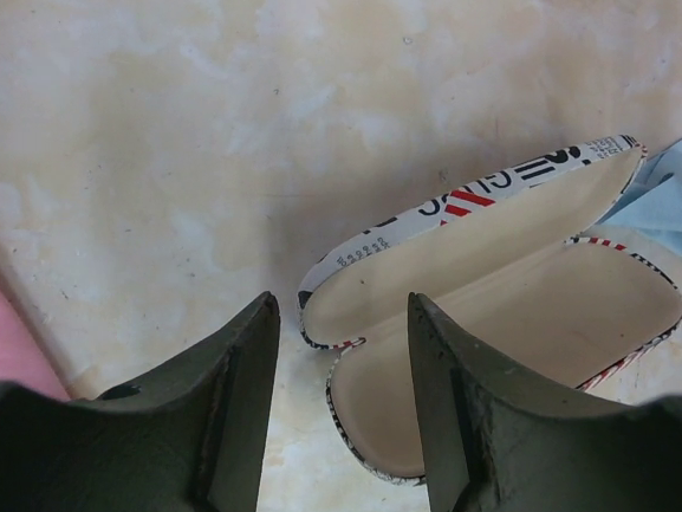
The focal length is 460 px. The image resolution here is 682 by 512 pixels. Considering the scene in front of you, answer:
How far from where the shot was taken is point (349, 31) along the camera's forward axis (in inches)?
7.57

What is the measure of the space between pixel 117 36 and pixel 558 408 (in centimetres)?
18.3

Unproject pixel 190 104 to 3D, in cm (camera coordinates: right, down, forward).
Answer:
(-5.8, -5.8, 17.6)

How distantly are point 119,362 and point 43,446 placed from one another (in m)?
0.15

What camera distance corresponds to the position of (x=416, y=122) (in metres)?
0.20

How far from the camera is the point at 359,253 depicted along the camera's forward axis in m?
0.15

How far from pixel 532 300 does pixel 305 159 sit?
117mm

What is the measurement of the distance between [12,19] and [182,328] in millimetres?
124

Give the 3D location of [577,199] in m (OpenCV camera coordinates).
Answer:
(0.104, -0.025, 0.202)

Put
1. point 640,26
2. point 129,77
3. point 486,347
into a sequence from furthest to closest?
point 640,26, point 129,77, point 486,347

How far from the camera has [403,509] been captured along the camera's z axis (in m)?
0.21

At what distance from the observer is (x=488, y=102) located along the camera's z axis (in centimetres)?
21.4

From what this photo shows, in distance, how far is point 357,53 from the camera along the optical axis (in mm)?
194

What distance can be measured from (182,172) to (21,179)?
0.178 feet

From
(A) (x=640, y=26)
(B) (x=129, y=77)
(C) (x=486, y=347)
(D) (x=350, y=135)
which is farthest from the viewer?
(A) (x=640, y=26)

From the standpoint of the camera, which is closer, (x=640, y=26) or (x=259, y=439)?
(x=259, y=439)

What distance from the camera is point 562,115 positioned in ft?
0.74

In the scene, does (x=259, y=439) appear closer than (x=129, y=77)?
Yes

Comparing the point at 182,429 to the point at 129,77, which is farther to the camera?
the point at 129,77

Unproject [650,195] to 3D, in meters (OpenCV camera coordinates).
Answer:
(0.151, -0.029, 0.222)

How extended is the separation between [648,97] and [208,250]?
240mm

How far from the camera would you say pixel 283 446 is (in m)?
0.20

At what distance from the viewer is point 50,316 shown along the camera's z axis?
0.17m
